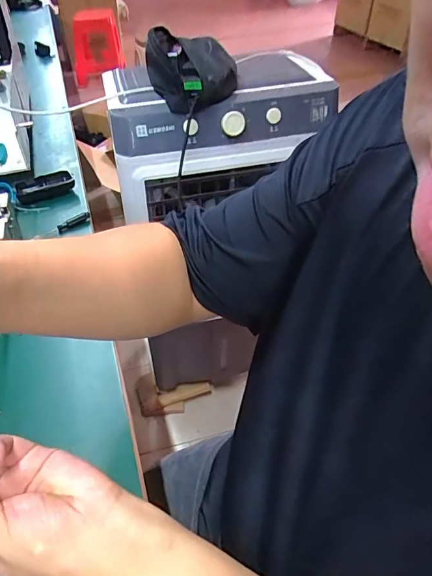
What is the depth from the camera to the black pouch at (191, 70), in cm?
75.3
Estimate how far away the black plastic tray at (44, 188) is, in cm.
80.9
